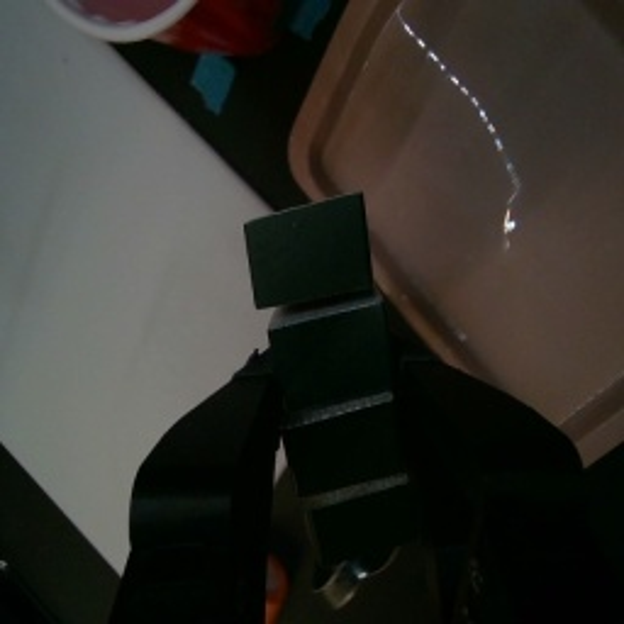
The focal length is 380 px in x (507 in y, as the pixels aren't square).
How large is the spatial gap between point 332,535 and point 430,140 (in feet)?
0.546

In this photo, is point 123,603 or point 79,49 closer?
point 123,603

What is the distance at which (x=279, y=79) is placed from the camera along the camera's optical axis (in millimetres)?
229

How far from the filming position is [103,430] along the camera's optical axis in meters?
0.315

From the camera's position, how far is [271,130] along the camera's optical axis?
0.235m

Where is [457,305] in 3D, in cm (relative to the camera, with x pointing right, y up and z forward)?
(8.3, 0.3, 22.2)

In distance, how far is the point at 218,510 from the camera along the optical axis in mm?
70

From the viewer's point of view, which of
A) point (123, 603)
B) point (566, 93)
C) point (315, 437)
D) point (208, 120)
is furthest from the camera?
point (208, 120)

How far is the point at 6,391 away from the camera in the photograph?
339mm

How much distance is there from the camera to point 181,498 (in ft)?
0.230

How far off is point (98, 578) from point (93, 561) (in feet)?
0.043

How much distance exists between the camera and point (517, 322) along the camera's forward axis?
214 millimetres

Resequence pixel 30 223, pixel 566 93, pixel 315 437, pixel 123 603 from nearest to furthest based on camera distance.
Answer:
pixel 123 603 < pixel 315 437 < pixel 566 93 < pixel 30 223

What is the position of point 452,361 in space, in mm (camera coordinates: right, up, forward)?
(81, -22, 223)

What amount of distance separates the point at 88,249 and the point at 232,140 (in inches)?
5.37

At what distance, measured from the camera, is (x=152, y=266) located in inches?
10.84

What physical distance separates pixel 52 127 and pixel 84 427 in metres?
0.180

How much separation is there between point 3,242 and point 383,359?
34.7cm

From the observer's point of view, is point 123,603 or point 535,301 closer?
point 123,603

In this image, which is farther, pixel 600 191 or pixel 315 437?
pixel 600 191

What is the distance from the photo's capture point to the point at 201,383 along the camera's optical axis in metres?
0.280

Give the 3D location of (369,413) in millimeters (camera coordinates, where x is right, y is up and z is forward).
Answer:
(16, -21, 109)

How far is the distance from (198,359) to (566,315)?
0.769 ft
